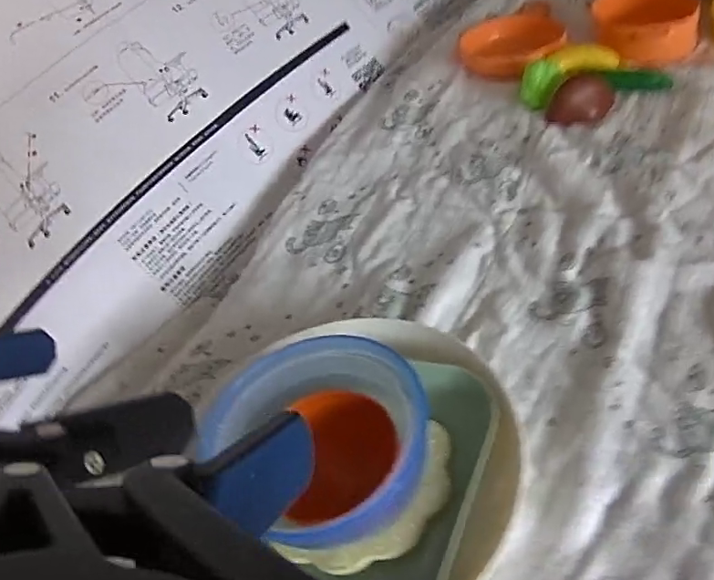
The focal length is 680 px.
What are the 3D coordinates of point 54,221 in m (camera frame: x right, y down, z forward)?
(-0.233, -0.048, 0.477)

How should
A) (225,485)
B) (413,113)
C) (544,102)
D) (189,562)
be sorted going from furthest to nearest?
(413,113) > (544,102) > (225,485) > (189,562)

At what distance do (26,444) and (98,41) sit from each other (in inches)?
18.19

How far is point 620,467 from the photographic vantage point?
27.8 cm

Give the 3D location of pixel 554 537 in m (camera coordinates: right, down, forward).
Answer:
(0.080, 0.107, 0.268)

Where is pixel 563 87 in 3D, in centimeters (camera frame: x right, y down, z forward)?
(14.4, -14.6, 45.5)

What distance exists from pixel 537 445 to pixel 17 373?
23.4cm

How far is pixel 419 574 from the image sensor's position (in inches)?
10.40

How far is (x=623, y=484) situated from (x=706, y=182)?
210mm

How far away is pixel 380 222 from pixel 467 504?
0.733ft

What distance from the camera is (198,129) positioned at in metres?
0.541

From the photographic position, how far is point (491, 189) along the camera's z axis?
0.440 metres

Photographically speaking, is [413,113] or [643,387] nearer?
[643,387]

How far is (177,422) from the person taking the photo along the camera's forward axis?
194 millimetres

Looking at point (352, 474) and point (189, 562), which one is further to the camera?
point (352, 474)

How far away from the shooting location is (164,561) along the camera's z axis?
8.1 cm

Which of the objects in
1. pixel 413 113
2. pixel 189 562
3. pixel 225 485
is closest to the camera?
pixel 189 562

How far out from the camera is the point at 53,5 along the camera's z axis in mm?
506

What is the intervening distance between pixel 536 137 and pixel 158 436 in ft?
1.191

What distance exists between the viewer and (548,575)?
0.843 ft

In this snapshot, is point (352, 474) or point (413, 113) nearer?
point (352, 474)

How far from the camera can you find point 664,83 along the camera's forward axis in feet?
1.477

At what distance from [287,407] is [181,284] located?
230 millimetres
